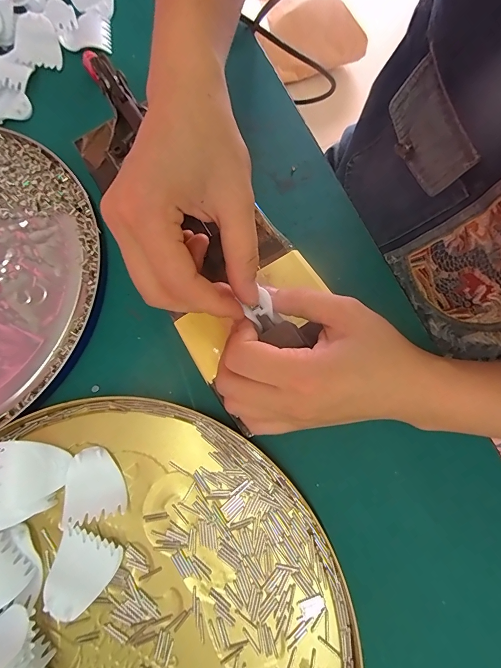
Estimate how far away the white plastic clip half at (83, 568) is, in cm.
22.2
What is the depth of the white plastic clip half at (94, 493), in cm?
23.7
